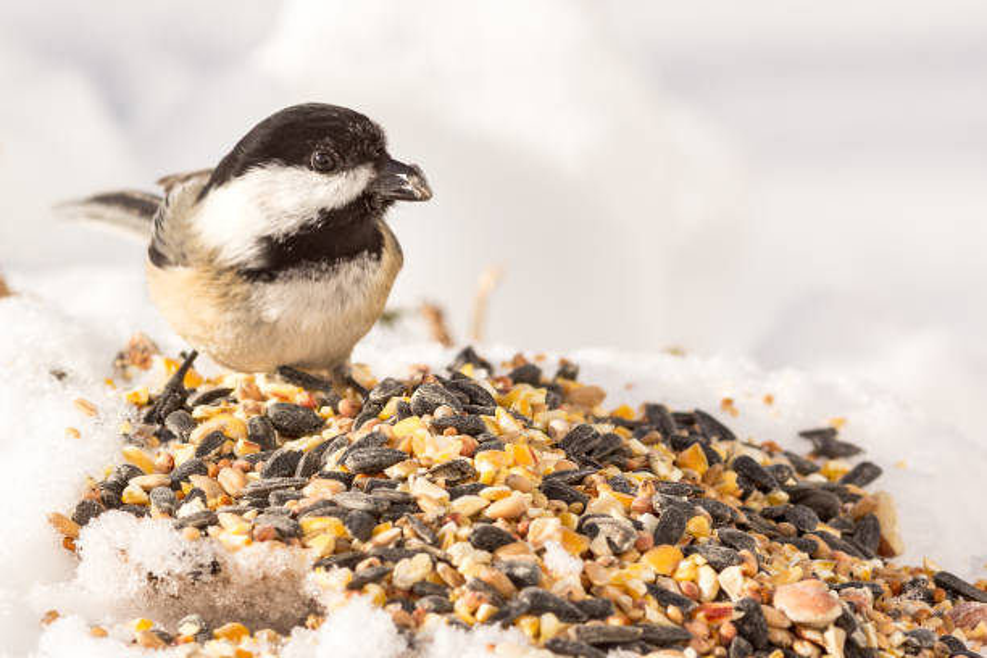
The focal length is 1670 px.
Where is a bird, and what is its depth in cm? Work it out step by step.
Pixel: (276, 242)
Edge pixels: (150, 294), (424, 181)
Apparent size = √((424 − 150)² + (294 − 181)²) = 296 px
True size ≈ 5.0 cm
Depth = focal length × true size ÷ apparent size = 1670 × 5.0 ÷ 296 = 28.2 cm
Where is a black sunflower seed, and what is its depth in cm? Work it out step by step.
Pixel: (550, 605)
Edge pixels: (518, 594), (586, 618)
Apparent size = √((586 − 518)² + (618 − 594)²) = 72 px
True size ≈ 1.0 cm
Depth = focal length × true size ÷ apparent size = 1670 × 1.0 ÷ 72 = 23.2 cm
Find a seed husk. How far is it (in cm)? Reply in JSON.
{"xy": [373, 460], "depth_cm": 26.8}
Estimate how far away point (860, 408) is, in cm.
36.5
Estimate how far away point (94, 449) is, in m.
0.29
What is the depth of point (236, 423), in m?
0.29
